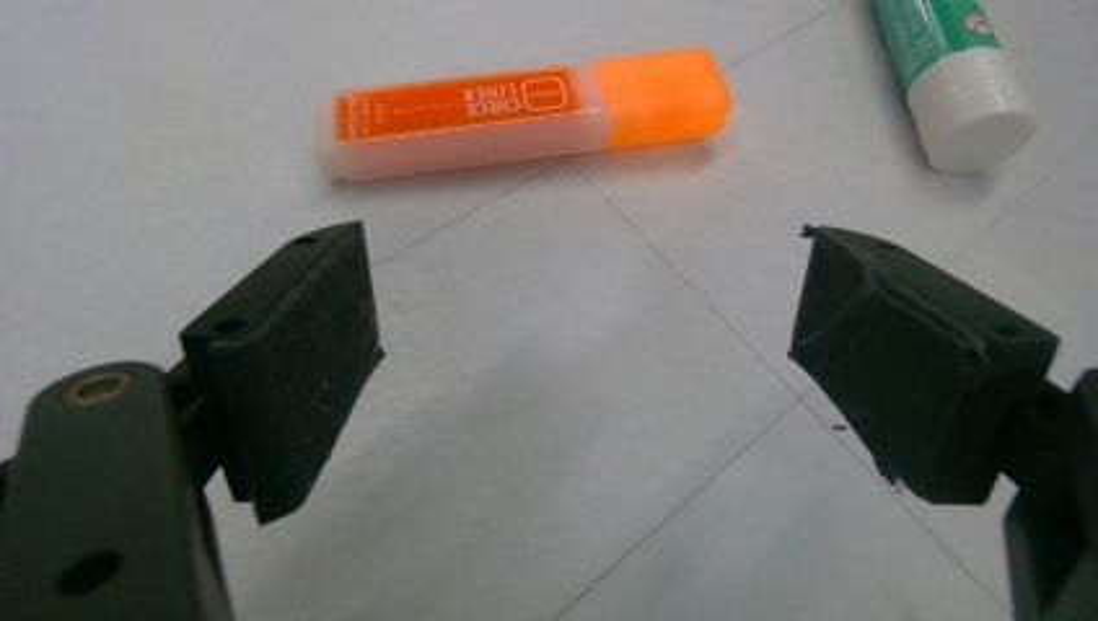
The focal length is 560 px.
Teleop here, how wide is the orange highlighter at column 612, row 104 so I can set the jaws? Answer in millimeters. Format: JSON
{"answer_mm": 24}
